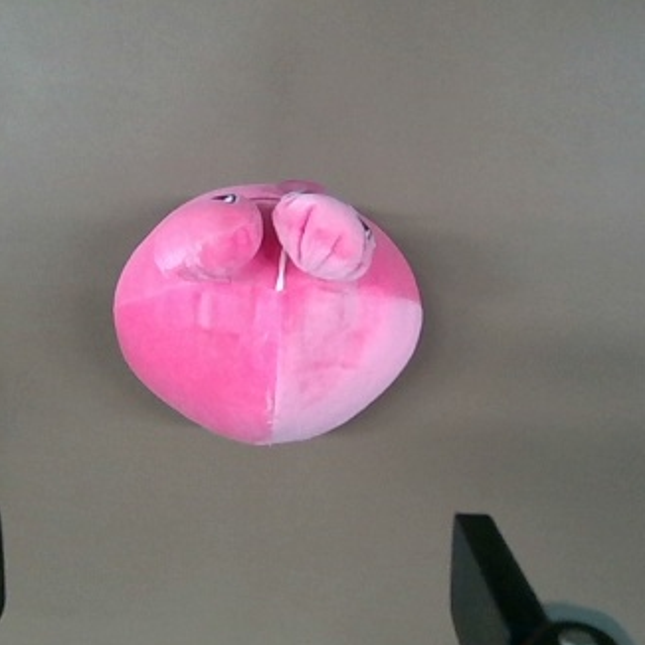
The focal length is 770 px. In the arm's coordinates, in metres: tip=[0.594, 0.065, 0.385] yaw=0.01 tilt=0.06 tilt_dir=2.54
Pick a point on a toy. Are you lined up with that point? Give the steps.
Toy: at (270, 305)
Where the gripper would land: (284, 328)
Error right in the picture: about -0.008 m
Error up in the picture: about 0.012 m
Picture right, in the arm's axes = (cos(yaw), sin(yaw)) = (cos(0.01), sin(0.01)) = (1.000, 0.010)
Picture up, in the arm's axes = (-sin(yaw), cos(yaw)) = (-0.010, 1.000)
Move = error right * picture right + error up * picture up = -0.008 * (1.000, 0.010) + 0.012 * (-0.010, 1.000) = (-0.008, 0.012) m
New position = tip + move = (0.594, 0.065) + (-0.008, 0.012) = (0.586, 0.077) m
Distance to move = sqrt((-0.008)^2 + 0.012^2) = 0.014 m
Lined up (within 0.02 m)? 0.014 < 0.02, so yes
